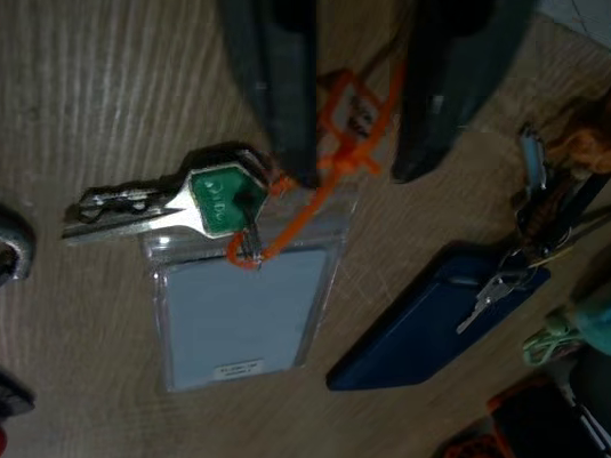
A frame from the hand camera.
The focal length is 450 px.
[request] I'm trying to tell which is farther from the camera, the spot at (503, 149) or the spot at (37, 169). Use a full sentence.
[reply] Checking the spot at (503, 149) against the spot at (37, 169), the farther from the camera turns out to be the spot at (503, 149).
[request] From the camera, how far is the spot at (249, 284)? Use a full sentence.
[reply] The camera's distance to the spot at (249, 284) comes out to 0.175 m.
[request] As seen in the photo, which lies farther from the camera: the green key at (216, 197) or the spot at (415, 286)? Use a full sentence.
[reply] Out of the green key at (216, 197) and the spot at (415, 286), the one further from the camera is the spot at (415, 286).
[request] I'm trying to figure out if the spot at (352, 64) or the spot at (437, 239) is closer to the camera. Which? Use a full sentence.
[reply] Between the spot at (352, 64) and the spot at (437, 239), the one more in the foreground is the spot at (352, 64).
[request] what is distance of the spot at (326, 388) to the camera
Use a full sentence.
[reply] The camera's distance to the spot at (326, 388) comes out to 0.276 m.
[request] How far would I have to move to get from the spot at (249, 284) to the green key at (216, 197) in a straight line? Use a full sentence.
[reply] distance from the spot at (249, 284) to the green key at (216, 197) is roughly 0.054 m
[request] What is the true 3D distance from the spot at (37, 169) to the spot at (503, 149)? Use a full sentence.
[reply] Measured in 3D, the distance from the spot at (37, 169) to the spot at (503, 149) is 0.140 m.
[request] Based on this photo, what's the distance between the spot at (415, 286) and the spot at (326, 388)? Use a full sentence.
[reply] The real-world distance between the spot at (415, 286) and the spot at (326, 388) is approximately 0.107 m.
